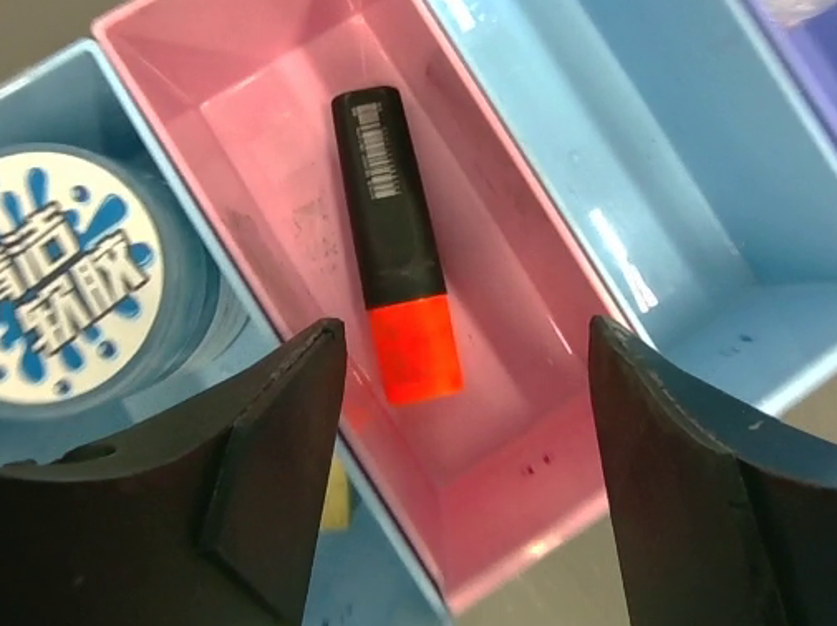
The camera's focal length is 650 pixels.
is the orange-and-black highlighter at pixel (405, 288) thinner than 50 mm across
yes
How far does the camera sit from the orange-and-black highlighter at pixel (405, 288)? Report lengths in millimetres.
about 209 mm
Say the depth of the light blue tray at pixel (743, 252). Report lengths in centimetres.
about 23.6 cm
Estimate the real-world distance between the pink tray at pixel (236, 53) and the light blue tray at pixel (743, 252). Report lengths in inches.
about 7.4 in
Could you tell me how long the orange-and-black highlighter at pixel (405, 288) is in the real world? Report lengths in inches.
about 4.1 in
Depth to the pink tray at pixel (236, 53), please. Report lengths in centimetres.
about 20.6 cm
